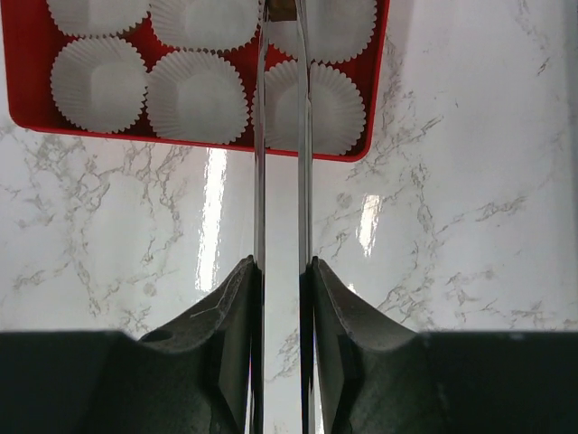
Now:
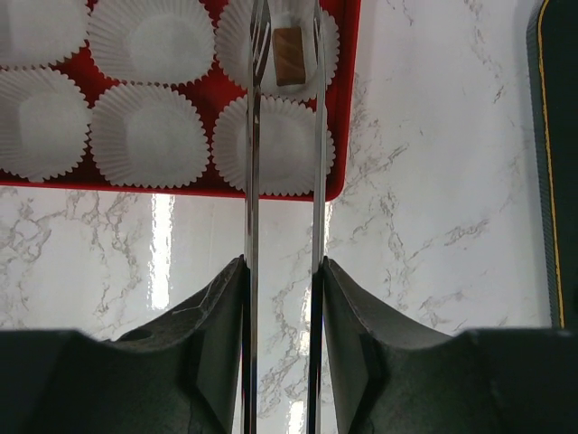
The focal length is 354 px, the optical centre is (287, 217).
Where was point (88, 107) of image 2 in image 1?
[147, 71]
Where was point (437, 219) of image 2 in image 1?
[469, 193]
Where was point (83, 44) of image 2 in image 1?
[145, 15]
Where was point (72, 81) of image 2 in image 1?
[135, 49]
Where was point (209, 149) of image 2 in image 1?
[249, 111]
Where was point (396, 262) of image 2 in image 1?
[424, 235]
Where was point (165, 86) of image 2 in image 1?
[213, 52]
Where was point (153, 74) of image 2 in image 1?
[204, 42]
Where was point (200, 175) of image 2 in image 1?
[239, 136]
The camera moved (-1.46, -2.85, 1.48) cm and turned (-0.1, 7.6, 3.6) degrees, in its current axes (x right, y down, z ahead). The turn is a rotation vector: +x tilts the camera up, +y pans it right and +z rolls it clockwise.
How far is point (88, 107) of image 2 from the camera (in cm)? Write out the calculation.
Match in image 1: (147, 71)
Lens distortion: small
With the camera's turn undone = (147, 71) rotated by (0.1, -7.6, -3.6) degrees = (79, 72)
Shift in y = 72 - 107 = -35 px
Pixels from centre = 72 - 217 = -145 px
Depth = (focal length × move down - pixels from centre × move ahead) / shift = (354 × (-2.85) - (-145) × 1.48) / (-35) = (-1008.9 - (-214.6)) / (-35) = -794.3 / (-35) = 22.7 cm
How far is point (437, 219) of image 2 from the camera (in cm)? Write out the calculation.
Match in image 1: (469, 193)
Lens distortion: small
With the camera's turn undone = (469, 193) rotated by (0.1, -7.6, -3.6) degrees = (411, 184)
Shift in y = 184 - 219 = -35 px
Pixels from centre = 184 - 217 = -33 px
Depth = (focal length × move down - pixels from centre × move ahead) / shift = (354 × (-2.85) - (-33) × 1.48) / (-35) = (-1008.9 - (-48.84)) / (-35) = -960.06 / (-35) = 27.4 cm
